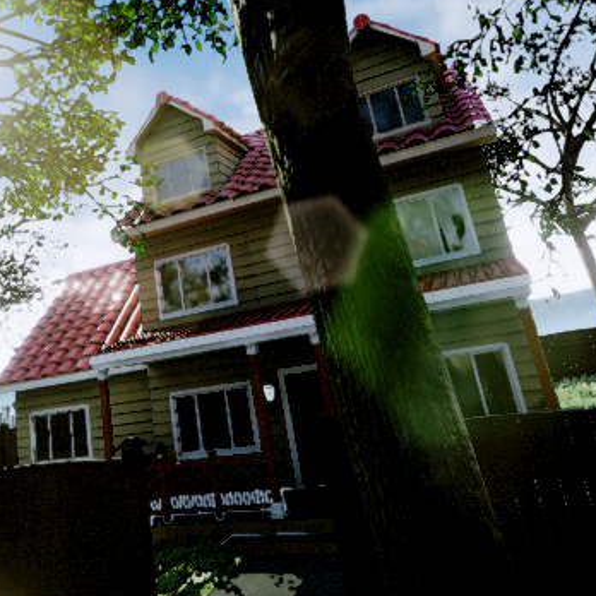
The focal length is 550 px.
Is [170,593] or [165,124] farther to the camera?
[165,124]

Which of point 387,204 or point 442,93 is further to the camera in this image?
point 442,93

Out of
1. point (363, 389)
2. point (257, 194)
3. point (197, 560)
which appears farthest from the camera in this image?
point (257, 194)

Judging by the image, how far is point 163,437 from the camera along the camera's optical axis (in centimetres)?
1255

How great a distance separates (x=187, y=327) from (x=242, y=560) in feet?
14.3

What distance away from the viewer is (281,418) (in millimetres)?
11702

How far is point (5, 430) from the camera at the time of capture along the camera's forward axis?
18.5 m

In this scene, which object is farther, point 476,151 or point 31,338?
point 31,338

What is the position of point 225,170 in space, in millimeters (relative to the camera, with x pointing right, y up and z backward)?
(-1739, 3067, -12661)

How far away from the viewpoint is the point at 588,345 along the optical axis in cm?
2455

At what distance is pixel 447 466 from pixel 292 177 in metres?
1.43

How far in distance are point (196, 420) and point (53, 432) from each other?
4895 millimetres

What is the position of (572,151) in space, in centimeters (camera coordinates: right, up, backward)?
(1023, 564, -2128)

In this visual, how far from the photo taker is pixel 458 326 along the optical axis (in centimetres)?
1072

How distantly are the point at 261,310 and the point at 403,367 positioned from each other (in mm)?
8994

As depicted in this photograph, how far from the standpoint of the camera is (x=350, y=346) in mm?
2578

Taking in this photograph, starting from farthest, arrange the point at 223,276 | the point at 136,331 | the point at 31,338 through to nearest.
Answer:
the point at 31,338
the point at 136,331
the point at 223,276

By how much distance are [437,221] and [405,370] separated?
8.84m

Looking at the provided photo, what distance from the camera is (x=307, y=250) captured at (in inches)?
105

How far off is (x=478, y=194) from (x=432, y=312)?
2547 millimetres

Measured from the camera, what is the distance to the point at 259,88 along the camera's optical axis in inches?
108

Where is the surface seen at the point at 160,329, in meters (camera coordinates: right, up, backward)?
(-3.15, -0.67, -12.45)

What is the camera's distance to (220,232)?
483 inches
